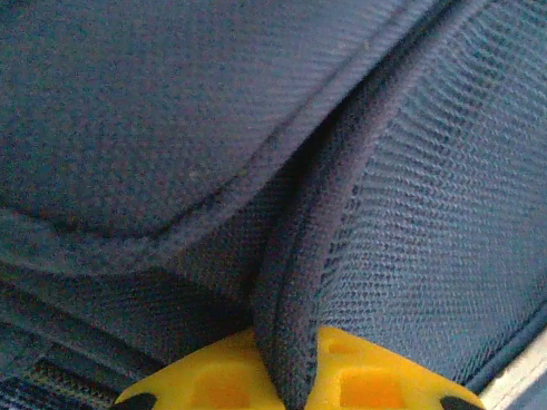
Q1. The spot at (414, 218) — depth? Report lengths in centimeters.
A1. 9.9cm

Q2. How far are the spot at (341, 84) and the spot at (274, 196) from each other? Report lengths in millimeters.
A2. 23mm

